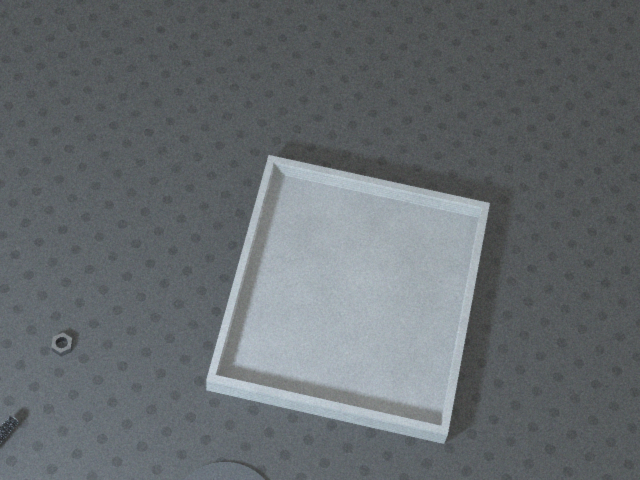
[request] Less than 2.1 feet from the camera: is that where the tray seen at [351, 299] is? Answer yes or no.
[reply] No
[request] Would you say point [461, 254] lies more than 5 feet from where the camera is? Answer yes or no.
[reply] No
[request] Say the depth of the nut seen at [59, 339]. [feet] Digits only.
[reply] 4
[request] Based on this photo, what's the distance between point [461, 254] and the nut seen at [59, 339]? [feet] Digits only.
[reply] 1
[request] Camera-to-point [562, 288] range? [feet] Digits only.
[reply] 4
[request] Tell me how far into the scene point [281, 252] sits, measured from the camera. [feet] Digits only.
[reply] 4
